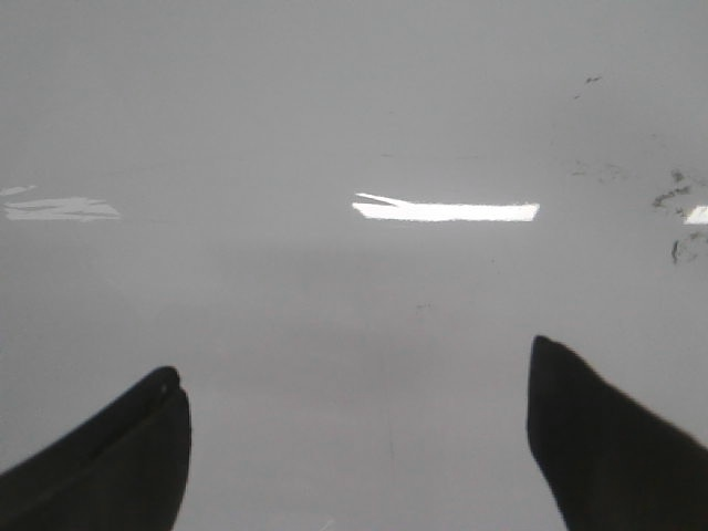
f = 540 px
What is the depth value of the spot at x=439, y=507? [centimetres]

roughly 35.0 cm

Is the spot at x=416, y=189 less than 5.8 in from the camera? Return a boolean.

false

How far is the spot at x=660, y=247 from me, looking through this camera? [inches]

roughly 13.4 in

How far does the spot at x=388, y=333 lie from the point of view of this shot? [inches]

roughly 14.1 in

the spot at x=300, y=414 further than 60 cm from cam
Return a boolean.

false

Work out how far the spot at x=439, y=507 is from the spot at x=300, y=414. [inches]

roughly 4.2 in

